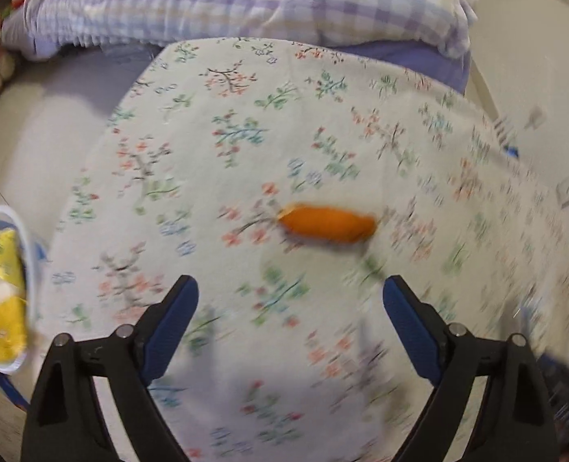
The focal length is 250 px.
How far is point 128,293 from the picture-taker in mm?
138

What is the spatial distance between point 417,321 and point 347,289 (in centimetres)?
8.8

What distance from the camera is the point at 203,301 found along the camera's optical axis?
14.6cm

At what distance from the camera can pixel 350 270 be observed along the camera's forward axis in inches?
6.55

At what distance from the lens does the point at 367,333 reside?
15.4 cm

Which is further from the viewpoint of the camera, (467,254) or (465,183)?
(465,183)

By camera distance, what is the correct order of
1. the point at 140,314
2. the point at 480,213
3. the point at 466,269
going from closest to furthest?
the point at 140,314, the point at 466,269, the point at 480,213

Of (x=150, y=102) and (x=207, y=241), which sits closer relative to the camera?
(x=207, y=241)

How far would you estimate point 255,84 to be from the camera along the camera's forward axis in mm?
206

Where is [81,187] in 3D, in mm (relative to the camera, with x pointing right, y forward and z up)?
(-173, 158, 33)

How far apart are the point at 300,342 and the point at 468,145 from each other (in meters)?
0.27

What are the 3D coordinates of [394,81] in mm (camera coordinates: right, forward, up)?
(121, 220, 162)

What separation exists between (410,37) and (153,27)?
0.42 metres

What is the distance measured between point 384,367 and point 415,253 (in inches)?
3.55

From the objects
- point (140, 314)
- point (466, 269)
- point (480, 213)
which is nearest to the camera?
point (140, 314)

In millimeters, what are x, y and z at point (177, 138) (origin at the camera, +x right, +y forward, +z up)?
(-87, 179, 73)

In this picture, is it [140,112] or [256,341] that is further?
[140,112]

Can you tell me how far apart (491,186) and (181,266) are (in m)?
0.33

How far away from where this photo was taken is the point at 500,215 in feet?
0.70

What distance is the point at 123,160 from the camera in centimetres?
17.0

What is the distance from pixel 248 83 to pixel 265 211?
131 millimetres

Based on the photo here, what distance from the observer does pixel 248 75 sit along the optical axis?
209 millimetres

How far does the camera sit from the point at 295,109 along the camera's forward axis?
0.20 metres
